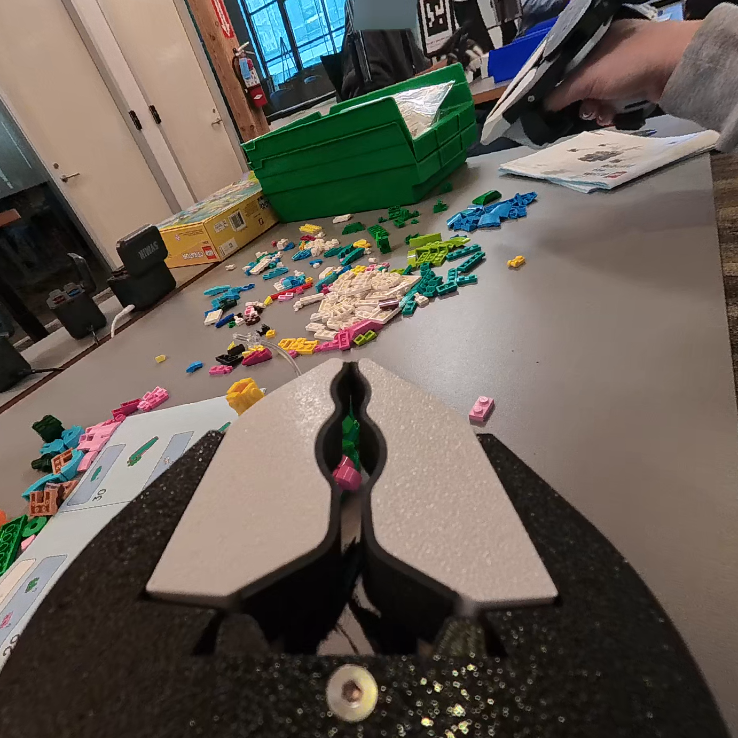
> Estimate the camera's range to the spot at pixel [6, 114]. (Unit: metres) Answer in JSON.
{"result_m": 3.167}
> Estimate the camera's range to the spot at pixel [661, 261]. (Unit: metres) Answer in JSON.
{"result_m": 0.313}
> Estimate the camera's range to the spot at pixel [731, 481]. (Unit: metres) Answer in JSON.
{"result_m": 0.170}
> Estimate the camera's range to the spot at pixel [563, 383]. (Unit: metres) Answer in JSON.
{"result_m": 0.239}
